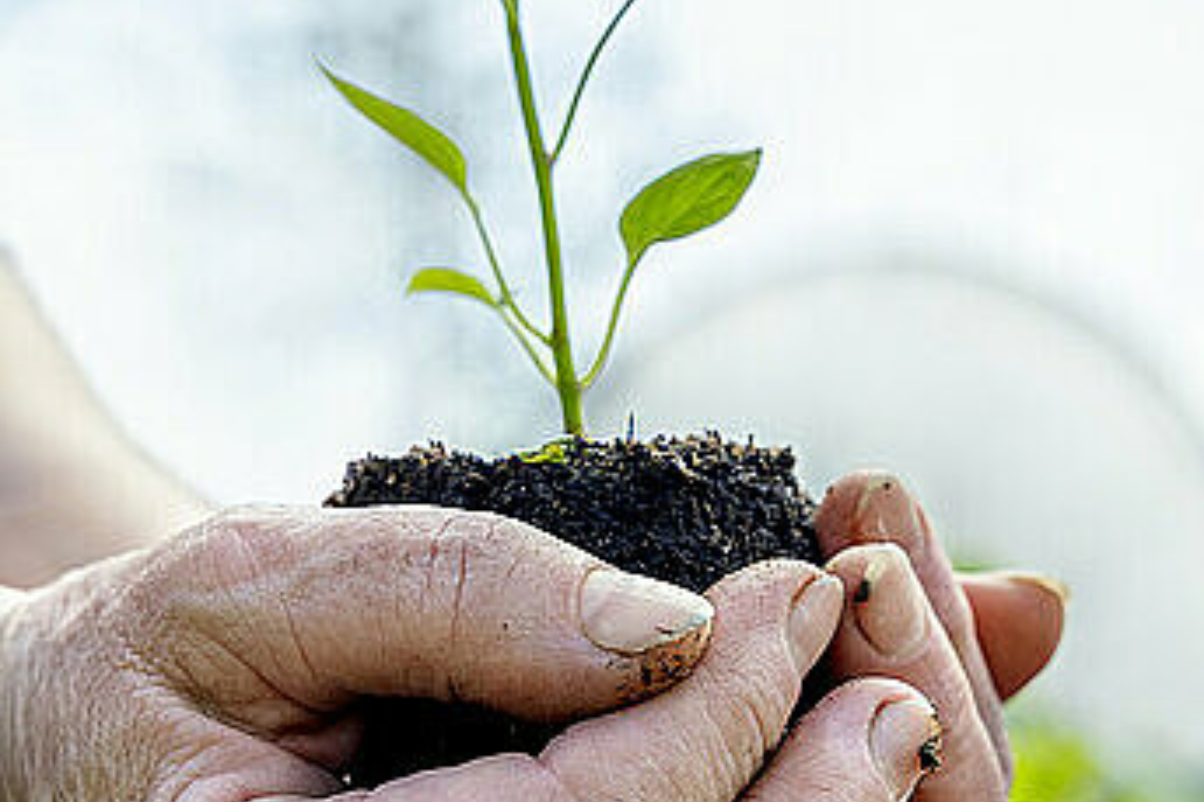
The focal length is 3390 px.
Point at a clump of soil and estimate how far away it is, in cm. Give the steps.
Location: (603, 520)
Opposite edges: (369, 705), (789, 450)
Apparent size = √((789 − 369)² + (705 − 450)²) = 491 px
Real size ≈ 6.9 cm
Depth = focal length × real size / apparent size = 3390 × 6.9 / 491 = 47.6 cm
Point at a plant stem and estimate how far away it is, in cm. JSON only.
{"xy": [533, 127], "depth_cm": 46.9}
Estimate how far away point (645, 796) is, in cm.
44.1
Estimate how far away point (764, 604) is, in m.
0.457
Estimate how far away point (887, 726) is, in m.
0.459
